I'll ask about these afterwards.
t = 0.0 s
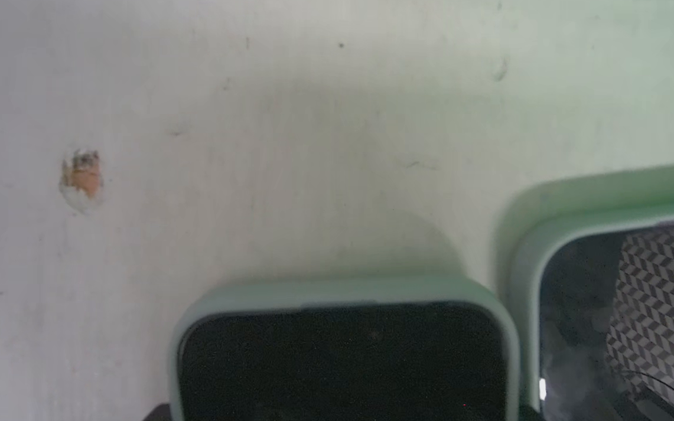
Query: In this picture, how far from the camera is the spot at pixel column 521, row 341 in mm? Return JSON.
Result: {"result_mm": 104}
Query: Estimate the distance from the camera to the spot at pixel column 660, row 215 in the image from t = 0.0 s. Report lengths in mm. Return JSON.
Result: {"result_mm": 101}
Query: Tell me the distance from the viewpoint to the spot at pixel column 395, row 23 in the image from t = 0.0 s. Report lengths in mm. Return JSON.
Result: {"result_mm": 86}
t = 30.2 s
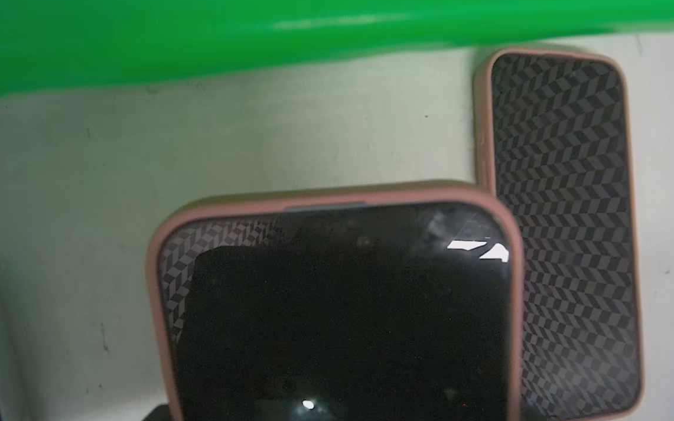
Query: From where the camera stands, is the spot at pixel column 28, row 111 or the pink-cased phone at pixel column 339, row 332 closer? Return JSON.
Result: {"result": "pink-cased phone at pixel column 339, row 332"}
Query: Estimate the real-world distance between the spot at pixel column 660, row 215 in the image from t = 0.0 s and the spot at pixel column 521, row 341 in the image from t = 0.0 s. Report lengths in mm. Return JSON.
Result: {"result_mm": 43}
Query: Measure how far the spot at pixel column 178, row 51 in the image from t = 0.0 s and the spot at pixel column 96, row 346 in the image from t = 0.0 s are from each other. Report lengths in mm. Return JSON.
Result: {"result_mm": 68}
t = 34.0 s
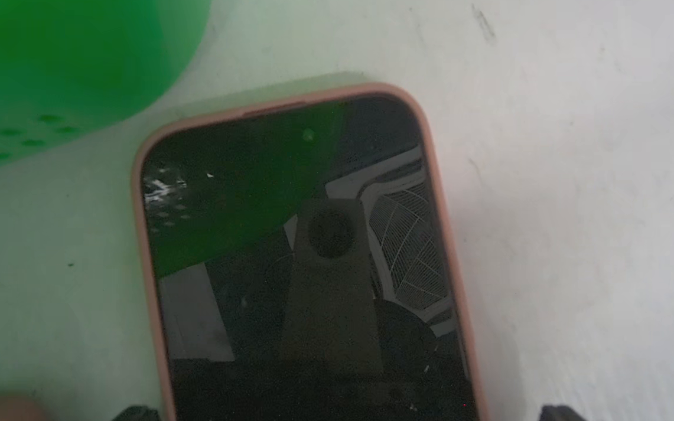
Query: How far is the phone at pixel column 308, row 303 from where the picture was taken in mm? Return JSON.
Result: {"result_mm": 100}
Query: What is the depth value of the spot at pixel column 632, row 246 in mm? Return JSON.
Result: {"result_mm": 119}
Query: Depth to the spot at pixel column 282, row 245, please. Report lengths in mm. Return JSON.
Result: {"result_mm": 99}
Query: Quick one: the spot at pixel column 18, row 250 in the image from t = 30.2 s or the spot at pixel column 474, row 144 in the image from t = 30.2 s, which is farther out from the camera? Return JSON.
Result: {"result": "spot at pixel column 474, row 144 in the image from t = 30.2 s"}
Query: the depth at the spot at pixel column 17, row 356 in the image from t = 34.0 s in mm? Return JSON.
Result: {"result_mm": 96}
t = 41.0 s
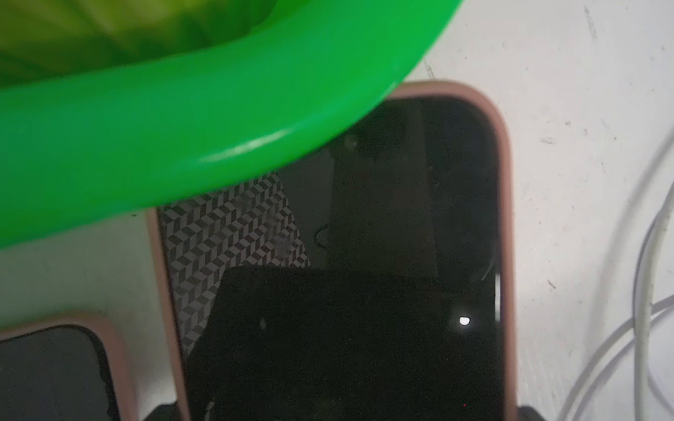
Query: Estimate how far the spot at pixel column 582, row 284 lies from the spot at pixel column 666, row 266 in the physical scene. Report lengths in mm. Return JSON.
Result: {"result_mm": 56}
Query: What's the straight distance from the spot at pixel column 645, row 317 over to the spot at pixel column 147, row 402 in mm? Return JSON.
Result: {"result_mm": 228}
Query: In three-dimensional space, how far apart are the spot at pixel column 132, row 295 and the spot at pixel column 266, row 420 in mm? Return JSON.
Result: {"result_mm": 69}
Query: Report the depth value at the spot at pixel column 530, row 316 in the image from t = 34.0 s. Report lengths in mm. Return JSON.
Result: {"result_mm": 115}
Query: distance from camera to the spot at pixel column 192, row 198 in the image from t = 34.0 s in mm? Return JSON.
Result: {"result_mm": 96}
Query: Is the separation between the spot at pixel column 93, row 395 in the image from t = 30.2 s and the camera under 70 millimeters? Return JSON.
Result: {"result": false}
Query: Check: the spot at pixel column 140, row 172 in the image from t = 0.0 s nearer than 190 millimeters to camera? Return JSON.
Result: {"result": true}
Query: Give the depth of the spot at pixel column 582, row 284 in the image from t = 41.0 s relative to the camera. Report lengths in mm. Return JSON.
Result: {"result_mm": 204}
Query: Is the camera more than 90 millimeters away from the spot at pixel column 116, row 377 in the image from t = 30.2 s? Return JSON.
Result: {"result": true}
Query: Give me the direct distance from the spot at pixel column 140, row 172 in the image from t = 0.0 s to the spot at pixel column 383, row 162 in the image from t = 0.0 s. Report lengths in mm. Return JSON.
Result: {"result_mm": 55}
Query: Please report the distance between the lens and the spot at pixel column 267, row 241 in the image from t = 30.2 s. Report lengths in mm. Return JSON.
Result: {"result_mm": 73}
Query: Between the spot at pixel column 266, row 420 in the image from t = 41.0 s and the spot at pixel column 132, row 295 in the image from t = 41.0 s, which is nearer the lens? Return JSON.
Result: {"result": "spot at pixel column 266, row 420 in the image from t = 41.0 s"}
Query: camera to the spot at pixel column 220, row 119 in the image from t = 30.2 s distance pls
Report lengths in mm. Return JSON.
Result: {"result_mm": 142}
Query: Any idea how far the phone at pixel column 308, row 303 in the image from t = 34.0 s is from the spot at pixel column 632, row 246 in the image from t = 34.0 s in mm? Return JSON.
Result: {"result_mm": 91}
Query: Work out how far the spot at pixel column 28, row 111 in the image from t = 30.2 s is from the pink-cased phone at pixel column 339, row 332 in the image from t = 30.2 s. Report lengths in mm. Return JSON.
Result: {"result_mm": 123}
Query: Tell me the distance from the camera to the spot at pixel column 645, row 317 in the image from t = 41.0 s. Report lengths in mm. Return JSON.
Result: {"result_mm": 214}
